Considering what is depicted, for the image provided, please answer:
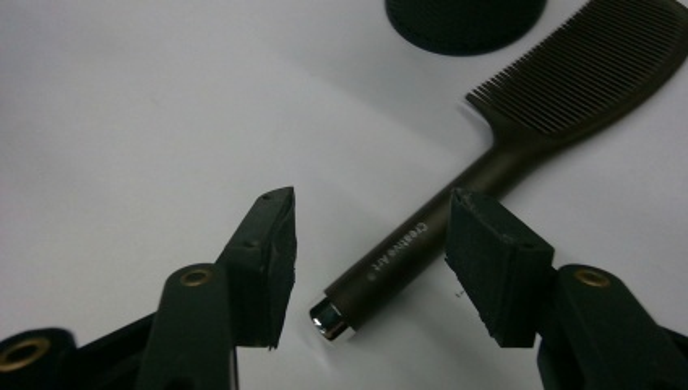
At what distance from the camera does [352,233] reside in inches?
6.00

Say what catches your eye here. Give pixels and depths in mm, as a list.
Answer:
- comb [520, 155]: 139 mm

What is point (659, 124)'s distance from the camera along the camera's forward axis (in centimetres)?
14.9

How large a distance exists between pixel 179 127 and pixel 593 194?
7.79 inches

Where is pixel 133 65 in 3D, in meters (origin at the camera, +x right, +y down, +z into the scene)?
(-0.125, -0.077, 0.209)

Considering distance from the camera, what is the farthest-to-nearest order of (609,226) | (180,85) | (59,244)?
(180,85) → (59,244) → (609,226)

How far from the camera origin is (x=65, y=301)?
0.529 feet

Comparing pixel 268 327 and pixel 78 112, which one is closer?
pixel 268 327

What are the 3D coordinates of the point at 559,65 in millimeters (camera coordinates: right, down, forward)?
(98, -58, 159)

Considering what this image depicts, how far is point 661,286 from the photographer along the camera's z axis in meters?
0.128

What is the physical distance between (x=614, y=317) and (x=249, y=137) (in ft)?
0.525

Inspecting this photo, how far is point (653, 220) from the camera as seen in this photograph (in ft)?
0.446

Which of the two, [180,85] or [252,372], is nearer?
[252,372]

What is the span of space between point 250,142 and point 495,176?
0.115 metres

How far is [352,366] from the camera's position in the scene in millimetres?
134

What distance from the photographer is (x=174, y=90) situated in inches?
7.78

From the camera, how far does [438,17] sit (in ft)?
0.563

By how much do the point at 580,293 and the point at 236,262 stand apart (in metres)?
0.063
